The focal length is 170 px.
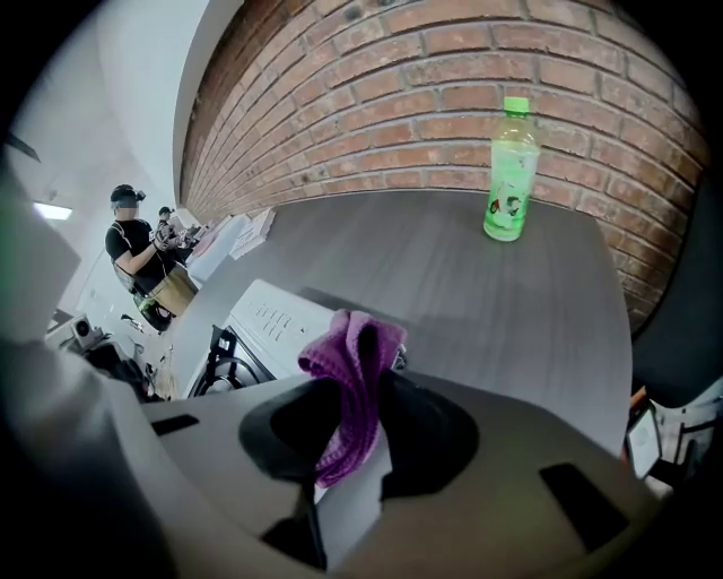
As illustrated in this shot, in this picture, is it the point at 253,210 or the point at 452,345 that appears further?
the point at 253,210

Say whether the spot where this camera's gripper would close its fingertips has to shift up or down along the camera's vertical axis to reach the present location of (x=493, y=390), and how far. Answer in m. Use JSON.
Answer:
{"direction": "down", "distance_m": 0.061}

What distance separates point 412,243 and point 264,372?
30.2 centimetres

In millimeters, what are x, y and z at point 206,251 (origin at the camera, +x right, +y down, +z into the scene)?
(-1130, -259, 994)

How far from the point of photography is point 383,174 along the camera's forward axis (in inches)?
16.60

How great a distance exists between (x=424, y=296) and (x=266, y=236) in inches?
23.78

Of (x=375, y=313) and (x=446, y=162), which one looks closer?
(x=375, y=313)

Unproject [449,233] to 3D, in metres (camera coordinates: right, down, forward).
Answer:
(0.166, -0.099, 0.288)

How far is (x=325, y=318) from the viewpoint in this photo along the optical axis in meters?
0.172

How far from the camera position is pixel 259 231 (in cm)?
57.1

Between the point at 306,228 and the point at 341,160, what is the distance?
0.772ft

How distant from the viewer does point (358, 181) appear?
1.577 ft

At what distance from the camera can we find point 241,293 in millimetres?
430

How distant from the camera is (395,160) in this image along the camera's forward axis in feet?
1.212

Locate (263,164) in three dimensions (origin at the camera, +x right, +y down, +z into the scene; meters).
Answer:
(-0.418, -0.533, 0.592)

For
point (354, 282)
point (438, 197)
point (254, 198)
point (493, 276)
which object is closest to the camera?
point (493, 276)

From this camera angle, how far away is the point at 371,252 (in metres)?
0.330

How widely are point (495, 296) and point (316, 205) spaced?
0.602 metres

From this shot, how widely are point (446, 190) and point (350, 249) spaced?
28.6cm

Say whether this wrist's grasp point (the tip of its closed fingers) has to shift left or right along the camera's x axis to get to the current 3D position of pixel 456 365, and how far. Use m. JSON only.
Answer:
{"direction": "right", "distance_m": 0.120}

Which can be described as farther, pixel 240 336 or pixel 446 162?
pixel 446 162

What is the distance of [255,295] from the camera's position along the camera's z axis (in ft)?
0.788

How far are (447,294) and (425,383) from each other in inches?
7.12

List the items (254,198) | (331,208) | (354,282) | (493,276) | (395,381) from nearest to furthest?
(395,381) → (493,276) → (354,282) → (331,208) → (254,198)

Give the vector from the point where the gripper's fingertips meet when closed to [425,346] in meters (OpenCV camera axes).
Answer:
(0.089, 0.022, 0.092)

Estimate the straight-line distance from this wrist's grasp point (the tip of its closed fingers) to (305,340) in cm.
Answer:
7.4

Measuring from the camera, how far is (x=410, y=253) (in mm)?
293
